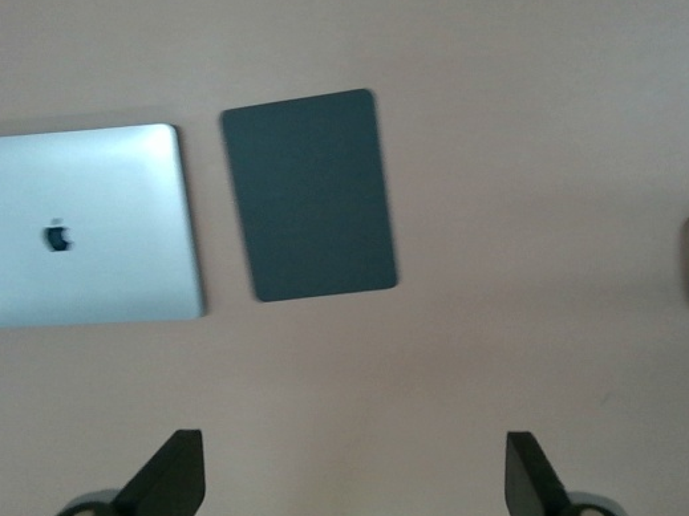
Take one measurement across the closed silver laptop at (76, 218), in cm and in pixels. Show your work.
True size ≈ 21.5 cm
Edge pixels: (72, 131), (81, 323)
Size in pixels = √((81 - 72)² + (323 - 131)²) = 192 px
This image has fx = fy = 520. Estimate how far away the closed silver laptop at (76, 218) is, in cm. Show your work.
Distance = focal length · true size / size in pixels = 520 · 21.5 / 192 = 58.2 cm
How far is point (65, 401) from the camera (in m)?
0.62
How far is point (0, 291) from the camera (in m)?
0.59
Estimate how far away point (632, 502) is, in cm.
60.3
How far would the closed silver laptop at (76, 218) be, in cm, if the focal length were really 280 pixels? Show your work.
Distance = focal length · true size / size in pixels = 280 · 21.5 / 192 = 31.4 cm
